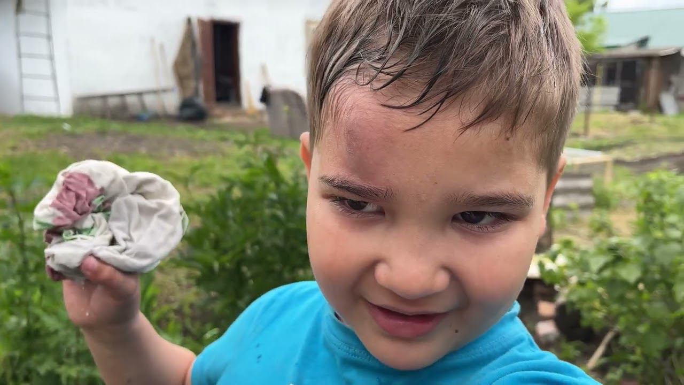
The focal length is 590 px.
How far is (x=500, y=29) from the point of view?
0.93m

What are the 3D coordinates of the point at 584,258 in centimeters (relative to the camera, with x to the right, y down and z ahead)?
(97, 26, 238)

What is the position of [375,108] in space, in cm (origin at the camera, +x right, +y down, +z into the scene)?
(5, -13, 90)

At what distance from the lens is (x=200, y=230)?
7.71ft

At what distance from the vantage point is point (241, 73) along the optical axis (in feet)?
50.2

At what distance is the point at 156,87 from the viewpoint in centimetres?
1409

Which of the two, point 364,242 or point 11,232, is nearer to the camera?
point 364,242

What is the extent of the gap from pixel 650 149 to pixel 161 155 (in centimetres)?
983

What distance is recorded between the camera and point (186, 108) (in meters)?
13.8

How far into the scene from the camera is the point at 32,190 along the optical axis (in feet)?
11.5

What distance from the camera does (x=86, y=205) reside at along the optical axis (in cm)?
121

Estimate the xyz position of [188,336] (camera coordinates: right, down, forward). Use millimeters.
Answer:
(-741, 692, 2867)

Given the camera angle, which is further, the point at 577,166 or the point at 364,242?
the point at 577,166

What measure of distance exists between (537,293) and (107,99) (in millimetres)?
11478

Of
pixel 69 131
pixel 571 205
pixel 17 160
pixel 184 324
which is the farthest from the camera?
pixel 69 131

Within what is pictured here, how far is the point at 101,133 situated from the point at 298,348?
9280 mm

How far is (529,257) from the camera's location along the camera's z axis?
98 cm

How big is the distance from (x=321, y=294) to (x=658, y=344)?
1359 millimetres

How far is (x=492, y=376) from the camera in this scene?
103 cm

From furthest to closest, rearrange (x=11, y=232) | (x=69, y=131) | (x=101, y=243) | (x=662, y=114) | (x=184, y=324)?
(x=662, y=114) → (x=69, y=131) → (x=184, y=324) → (x=11, y=232) → (x=101, y=243)

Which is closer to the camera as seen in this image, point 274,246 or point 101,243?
point 101,243

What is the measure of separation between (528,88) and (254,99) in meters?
15.2

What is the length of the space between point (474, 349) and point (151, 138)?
30.5 feet
